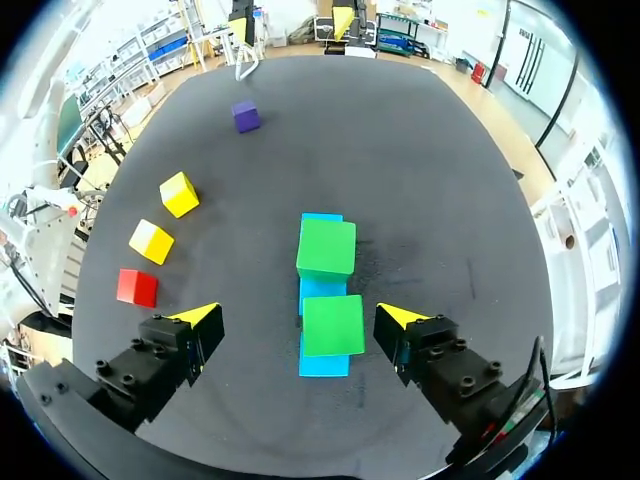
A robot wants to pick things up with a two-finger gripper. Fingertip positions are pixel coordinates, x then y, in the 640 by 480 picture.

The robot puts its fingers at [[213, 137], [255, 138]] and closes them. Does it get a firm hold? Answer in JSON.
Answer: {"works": false, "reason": "misses"}

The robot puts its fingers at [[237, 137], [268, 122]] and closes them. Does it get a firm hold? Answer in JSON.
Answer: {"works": false, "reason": "slips"}

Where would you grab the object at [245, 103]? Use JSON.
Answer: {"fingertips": [[228, 126], [265, 114]]}

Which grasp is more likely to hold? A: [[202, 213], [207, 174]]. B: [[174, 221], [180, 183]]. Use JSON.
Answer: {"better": "B", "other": "slips"}

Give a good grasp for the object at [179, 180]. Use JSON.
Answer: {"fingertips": [[164, 211], [203, 186]]}

